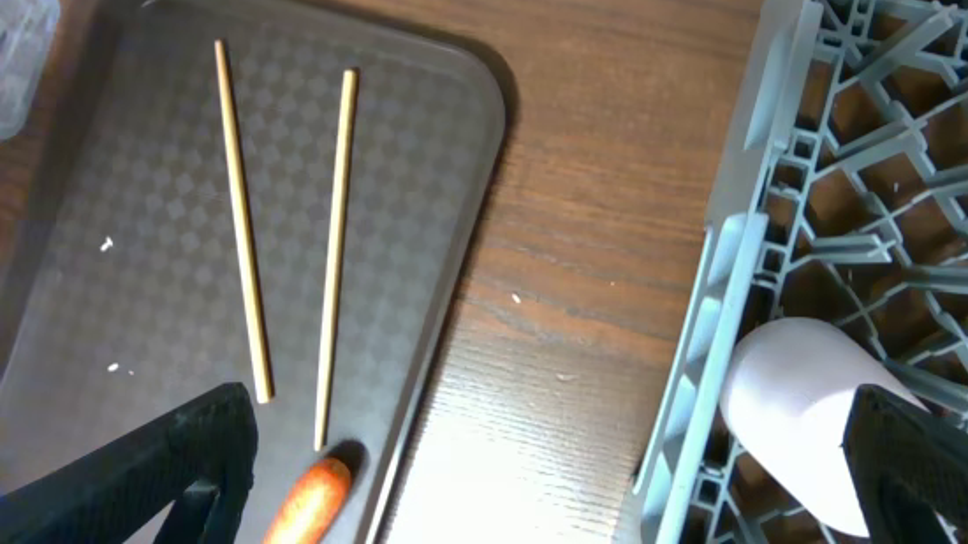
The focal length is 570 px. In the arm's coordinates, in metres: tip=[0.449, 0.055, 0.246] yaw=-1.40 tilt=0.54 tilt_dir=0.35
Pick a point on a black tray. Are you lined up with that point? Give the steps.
Black tray: at (131, 305)
Spot straight below the gripper: (606, 324)
Offset right in the image ≈ -0.318 m
Offset up in the image ≈ 0.009 m
Image right, in the arm's axes = (cos(yaw), sin(yaw)) = (cos(-1.40), sin(-1.40)) = (0.170, -0.985)
Image up, in the arm's axes = (-sin(yaw), cos(yaw)) = (0.985, 0.170)
Move = offset right × image right + offset up × image up = -0.318 × (0.170, -0.985) + 0.009 × (0.985, 0.170) = (-0.045, 0.315) m
Target = tip + move = (0.449, 0.055) + (-0.045, 0.315) = (0.404, 0.370) m
Distance to move = √((-0.045)² + 0.315²) = 0.318 m
Lined up (within 0.02 m)? 0.318 ≥ 0.02, so no
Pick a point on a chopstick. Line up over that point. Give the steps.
Chopstick: at (240, 212)
Spot straight below the gripper: (606, 324)
Offset right in the image ≈ -0.240 m
Offset up in the image ≈ 0.071 m
Image right, in the arm's axes = (cos(yaw), sin(yaw)) = (cos(-1.40), sin(-1.40)) = (0.170, -0.985)
Image up, in the arm's axes = (-sin(yaw), cos(yaw)) = (0.985, 0.170)
Move = offset right × image right + offset up × image up = -0.240 × (0.170, -0.985) + 0.071 × (0.985, 0.170) = (0.029, 0.248) m
Target = tip + move = (0.449, 0.055) + (0.029, 0.248) = (0.478, 0.303) m
Distance to move = √(0.029² + 0.248²) = 0.250 m
Already lined up (within 0.02 m)? 0.250 ≥ 0.02, so no
